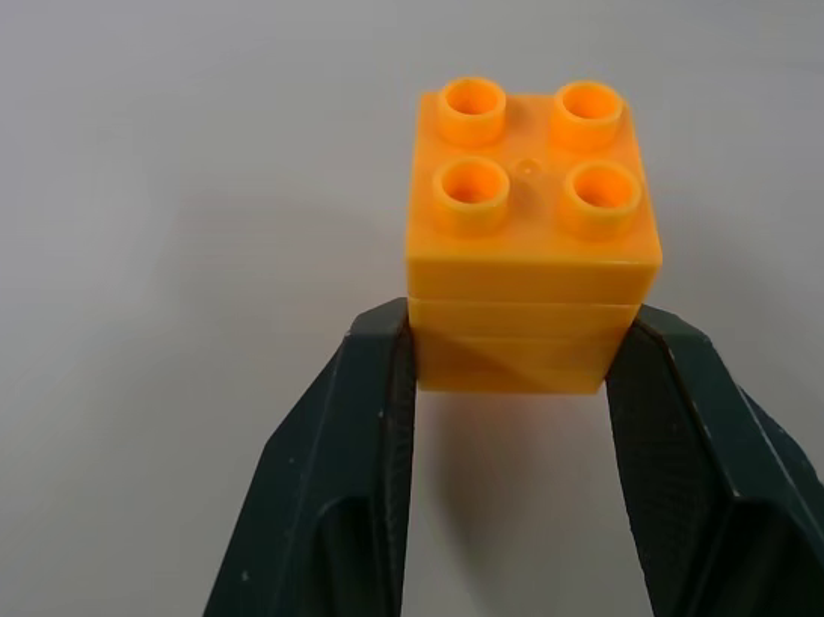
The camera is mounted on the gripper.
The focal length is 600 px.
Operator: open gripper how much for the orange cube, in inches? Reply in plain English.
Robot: Around 1.3 inches across.
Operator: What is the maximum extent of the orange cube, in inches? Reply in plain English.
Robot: 1.9 inches, roughly.
